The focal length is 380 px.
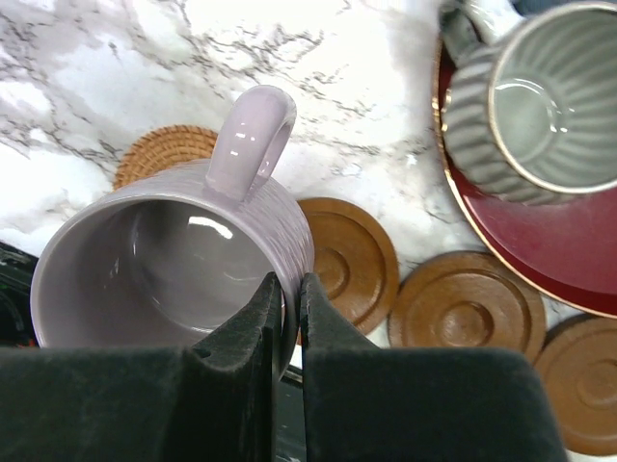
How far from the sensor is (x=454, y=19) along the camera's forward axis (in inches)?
7.98

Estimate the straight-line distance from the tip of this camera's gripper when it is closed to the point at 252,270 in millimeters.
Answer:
37

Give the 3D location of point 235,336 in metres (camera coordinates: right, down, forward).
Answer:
(-0.017, 0.024, 0.086)

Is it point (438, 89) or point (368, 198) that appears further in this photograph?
point (368, 198)

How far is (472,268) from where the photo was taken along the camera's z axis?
0.26 m

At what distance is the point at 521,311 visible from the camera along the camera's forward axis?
262 millimetres

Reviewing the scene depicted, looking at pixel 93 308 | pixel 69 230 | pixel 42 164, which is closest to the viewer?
pixel 69 230

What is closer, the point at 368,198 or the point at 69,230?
the point at 69,230

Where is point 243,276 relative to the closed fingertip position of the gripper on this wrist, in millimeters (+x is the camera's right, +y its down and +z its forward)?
(-27, 1, 31)

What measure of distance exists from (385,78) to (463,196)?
0.309ft

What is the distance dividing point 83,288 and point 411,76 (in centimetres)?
22.5

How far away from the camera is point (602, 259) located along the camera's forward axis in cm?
25.8

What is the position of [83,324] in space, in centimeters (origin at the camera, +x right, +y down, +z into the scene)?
(-9.1, 3.6, 14.9)

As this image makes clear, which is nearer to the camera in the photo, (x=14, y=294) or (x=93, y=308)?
(x=93, y=308)

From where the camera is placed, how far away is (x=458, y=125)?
203mm

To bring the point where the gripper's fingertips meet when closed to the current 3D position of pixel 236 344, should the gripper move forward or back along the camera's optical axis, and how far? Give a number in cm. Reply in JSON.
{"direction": "back", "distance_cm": 6.8}

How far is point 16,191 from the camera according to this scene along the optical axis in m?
0.28

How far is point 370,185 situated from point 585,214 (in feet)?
0.48

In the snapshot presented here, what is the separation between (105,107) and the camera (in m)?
0.27

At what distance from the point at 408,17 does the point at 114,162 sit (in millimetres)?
226

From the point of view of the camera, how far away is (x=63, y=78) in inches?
10.41

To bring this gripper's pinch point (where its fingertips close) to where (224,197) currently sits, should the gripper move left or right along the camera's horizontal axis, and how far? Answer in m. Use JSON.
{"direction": "left", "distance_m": 0.024}

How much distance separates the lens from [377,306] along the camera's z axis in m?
0.27

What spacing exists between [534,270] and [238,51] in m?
0.25

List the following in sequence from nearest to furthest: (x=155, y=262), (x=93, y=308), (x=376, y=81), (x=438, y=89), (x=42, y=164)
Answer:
(x=93, y=308), (x=155, y=262), (x=438, y=89), (x=376, y=81), (x=42, y=164)

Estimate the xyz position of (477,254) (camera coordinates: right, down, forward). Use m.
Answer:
(0.113, 0.014, 0.257)

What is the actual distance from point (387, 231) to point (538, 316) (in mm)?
120
